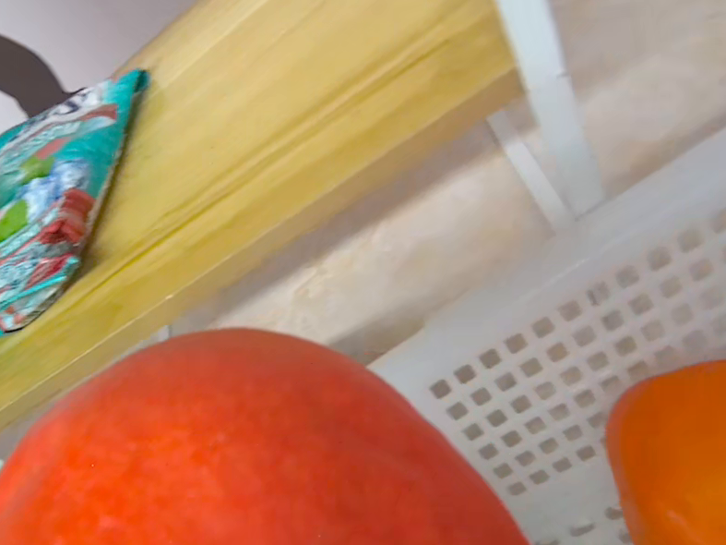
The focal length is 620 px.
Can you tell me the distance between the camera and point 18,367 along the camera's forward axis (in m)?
0.258

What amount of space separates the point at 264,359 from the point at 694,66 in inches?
14.40

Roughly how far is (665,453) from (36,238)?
251 mm

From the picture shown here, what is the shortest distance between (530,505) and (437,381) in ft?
0.277

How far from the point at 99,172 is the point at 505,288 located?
0.186m

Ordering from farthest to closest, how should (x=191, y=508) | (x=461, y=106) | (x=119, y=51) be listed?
1. (x=119, y=51)
2. (x=461, y=106)
3. (x=191, y=508)

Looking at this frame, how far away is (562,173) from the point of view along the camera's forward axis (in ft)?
0.755

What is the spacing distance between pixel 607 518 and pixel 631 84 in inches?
9.00

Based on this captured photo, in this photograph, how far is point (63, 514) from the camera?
61mm

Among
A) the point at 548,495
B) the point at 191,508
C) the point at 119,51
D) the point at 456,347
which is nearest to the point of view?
the point at 191,508

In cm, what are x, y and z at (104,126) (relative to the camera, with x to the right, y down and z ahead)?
(-12.9, -6.8, 29.3)

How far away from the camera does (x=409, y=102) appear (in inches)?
8.55

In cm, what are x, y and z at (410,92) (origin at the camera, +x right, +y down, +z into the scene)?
(1.4, -5.6, 21.9)

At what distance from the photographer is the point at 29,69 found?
532 millimetres

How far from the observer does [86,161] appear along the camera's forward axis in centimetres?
27.5

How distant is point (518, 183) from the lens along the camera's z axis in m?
0.389

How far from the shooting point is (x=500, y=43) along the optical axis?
209 mm

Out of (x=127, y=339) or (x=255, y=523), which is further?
(x=127, y=339)

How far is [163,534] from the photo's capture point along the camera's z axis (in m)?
0.059

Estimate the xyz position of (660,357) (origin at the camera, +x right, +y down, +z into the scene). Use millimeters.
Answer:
(106, 30, 253)

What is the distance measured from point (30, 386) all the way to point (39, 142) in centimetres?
11.9

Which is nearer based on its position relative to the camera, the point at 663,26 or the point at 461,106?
the point at 461,106

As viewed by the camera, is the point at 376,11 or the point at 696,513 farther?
the point at 376,11
